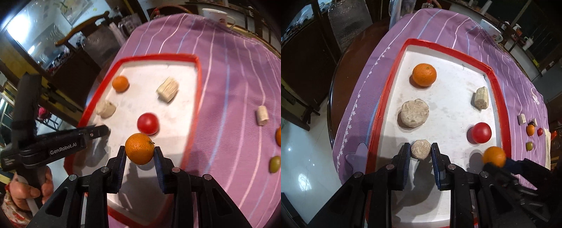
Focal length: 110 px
Compared with the beige chunk at (480, 100), is the red tomato at (482, 132) farther from the camera?
[a] Yes
[b] No
b
I'd like the distance from the camera to the spot at pixel (448, 75).
[a] 11.8 cm
[b] 18.7 cm
b
What's the z-distance of the spot at pixel (426, 36) from the camera?
[a] 43.3 cm
[b] 20.0 cm
[c] 13.6 cm
[d] 29.4 cm
b
is the spot at pixel (346, 126) behind the spot at pixel (468, 180) depth-wise
[a] Yes
[b] No
a
Quick sanity check: the spot at pixel (357, 140) more than 6 cm out from the camera?
[a] No
[b] Yes
b
From this vantage point, how far off is the spot at pixel (443, 58)?
[a] 63.2 cm
[b] 35.5 cm
[c] 20.0 cm
[d] 112.5 cm
c
Would the spot at pixel (477, 103) be more than 8 cm from the camera in this shot?
[a] Yes
[b] No
a
Estimate the real-world distance between the spot at pixel (468, 180) and the red tomato at (482, 132).
[a] 4.9 cm
[b] 15.8 cm
[c] 8.8 cm
[d] 28.3 cm
c
